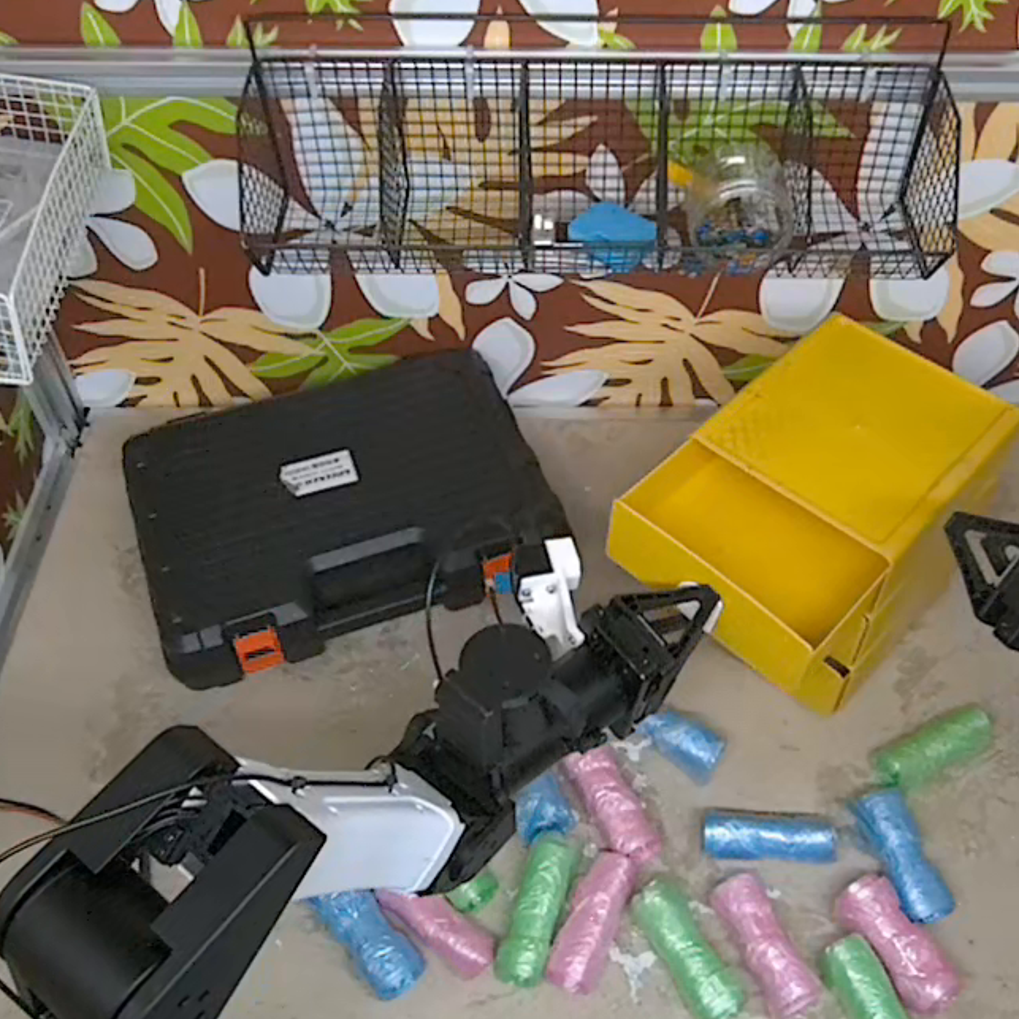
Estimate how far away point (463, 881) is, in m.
0.712
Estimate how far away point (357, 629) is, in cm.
104.0
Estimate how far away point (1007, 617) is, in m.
0.665
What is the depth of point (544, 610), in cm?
82.7
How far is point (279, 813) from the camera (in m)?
0.513
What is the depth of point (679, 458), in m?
0.901
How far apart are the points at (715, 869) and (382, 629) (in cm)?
36.1
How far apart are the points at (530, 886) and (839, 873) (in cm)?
24.5
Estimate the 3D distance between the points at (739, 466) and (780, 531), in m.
0.078
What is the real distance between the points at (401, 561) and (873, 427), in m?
0.425
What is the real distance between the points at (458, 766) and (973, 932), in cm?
44.6
